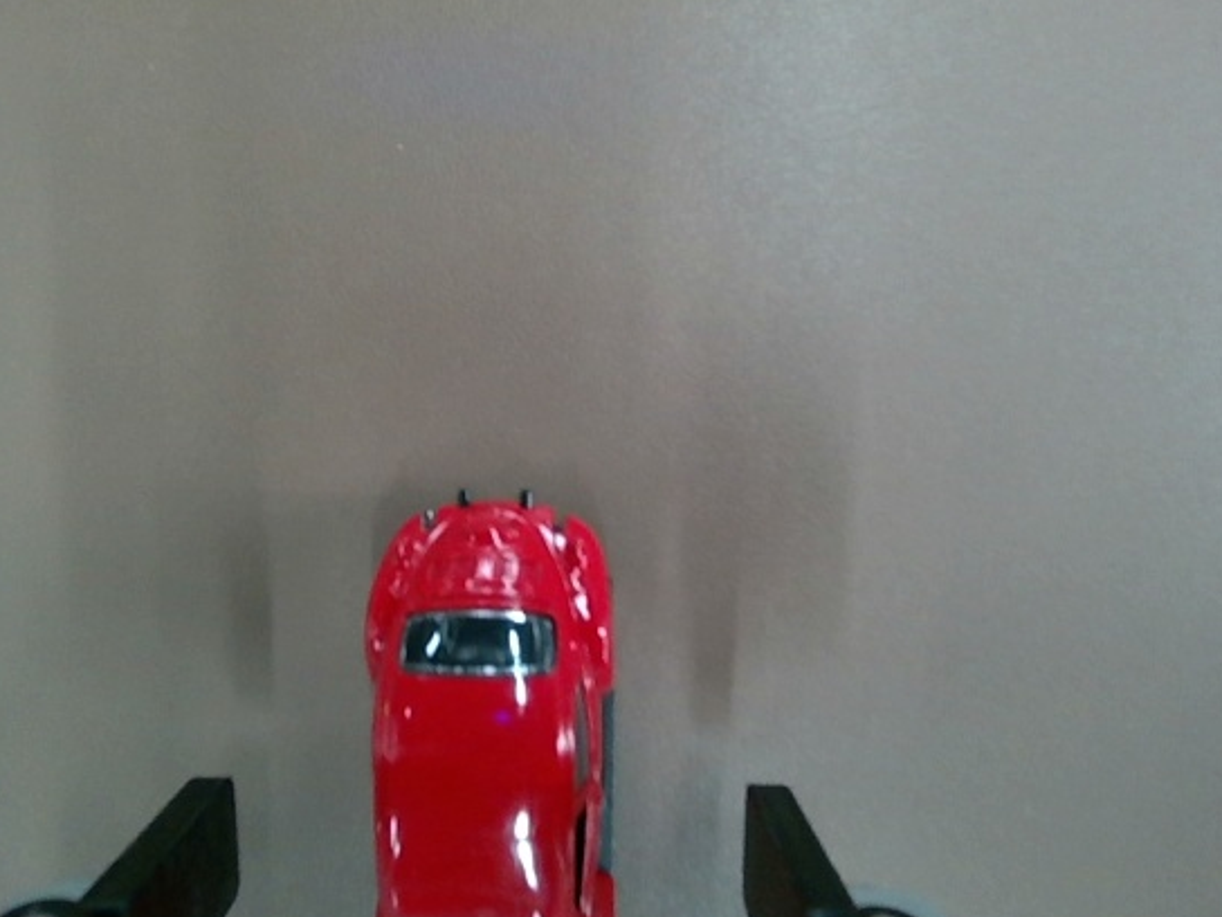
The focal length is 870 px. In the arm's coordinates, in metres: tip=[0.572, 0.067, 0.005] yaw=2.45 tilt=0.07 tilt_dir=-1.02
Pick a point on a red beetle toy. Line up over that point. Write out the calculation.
Red beetle toy: pixel (490, 754)
Going straight down, the gripper lands at: (498, 803)
Gap right in the image ~ 0.003 m
Gap up in the image ~ 0.023 m
Image right, in the arm's axes = (cos(yaw), sin(yaw)) = (cos(2.45), sin(2.45)) = (-0.770, 0.638)
Image up, in the arm's axes = (-sin(yaw), cos(yaw)) = (-0.638, -0.770)
Move = gap right * image right + gap up * image up = 0.003 * (-0.770, 0.638) + 0.023 * (-0.638, -0.770) = (-0.017, -0.016) m
Target = tip + move = (0.572, 0.067) + (-0.017, -0.016) = (0.555, 0.051) m
Length of the move = sqrt((-0.017)**2 + (-0.016)**2) = 0.023 m
Lined up already (within 0.02 m)? 0.023 >= 0.02, so no
